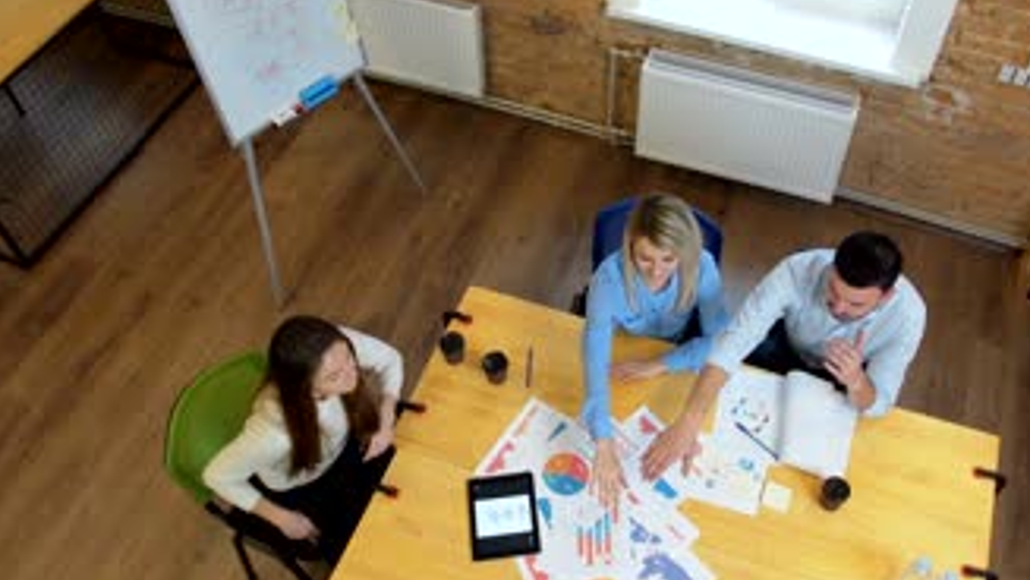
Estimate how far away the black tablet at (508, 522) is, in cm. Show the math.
Endpoints: (503, 473), (503, 558)
Real size ≈ 21.7 cm
Apparent size = 558 - 473 = 85 px
Focal length ≈ 900 px
Distance from the camera = focal length * real size / apparent size = 900 * 21.7 / 85 = 229.8 cm
